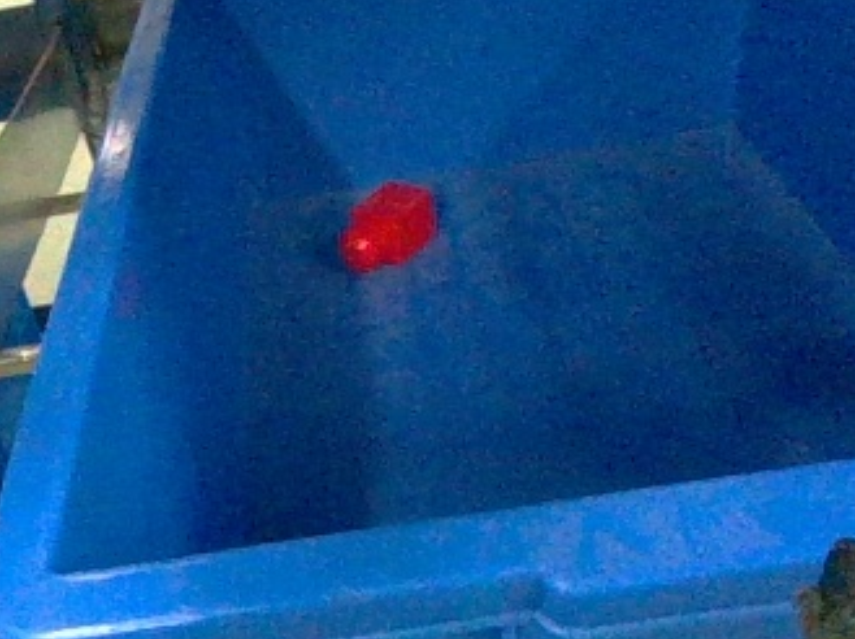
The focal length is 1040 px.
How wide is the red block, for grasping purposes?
around 45 mm
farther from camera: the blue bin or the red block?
the red block
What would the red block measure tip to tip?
around 64 mm
